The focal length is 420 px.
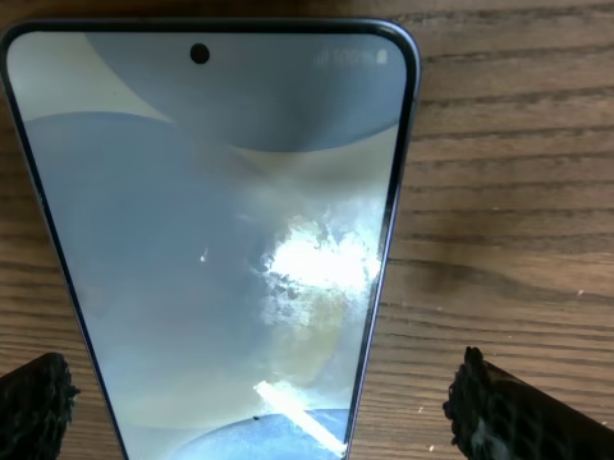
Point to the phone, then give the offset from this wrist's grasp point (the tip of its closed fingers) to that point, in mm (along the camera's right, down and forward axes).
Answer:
(261, 409), offset (-4, 19, 27)

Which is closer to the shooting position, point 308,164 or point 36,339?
point 308,164

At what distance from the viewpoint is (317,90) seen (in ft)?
0.241

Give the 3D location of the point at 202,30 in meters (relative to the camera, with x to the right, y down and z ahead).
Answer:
(-0.018, -0.034, 0.068)

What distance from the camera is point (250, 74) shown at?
7.2cm

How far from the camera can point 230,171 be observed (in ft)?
0.269

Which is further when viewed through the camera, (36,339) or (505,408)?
(36,339)

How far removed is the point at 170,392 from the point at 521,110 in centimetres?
11.3

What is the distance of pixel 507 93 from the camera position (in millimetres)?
85

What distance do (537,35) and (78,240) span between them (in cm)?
10.2

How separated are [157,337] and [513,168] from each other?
3.71 inches

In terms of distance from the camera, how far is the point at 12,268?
103 millimetres

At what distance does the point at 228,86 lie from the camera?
0.239ft

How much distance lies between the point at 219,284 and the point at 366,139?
0.154 ft

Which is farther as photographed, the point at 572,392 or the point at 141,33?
the point at 572,392

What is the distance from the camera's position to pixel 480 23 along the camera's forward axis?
0.256 ft

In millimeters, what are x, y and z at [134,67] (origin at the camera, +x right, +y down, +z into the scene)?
(-30, -29, 71)

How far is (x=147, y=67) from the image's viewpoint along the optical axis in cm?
7.1
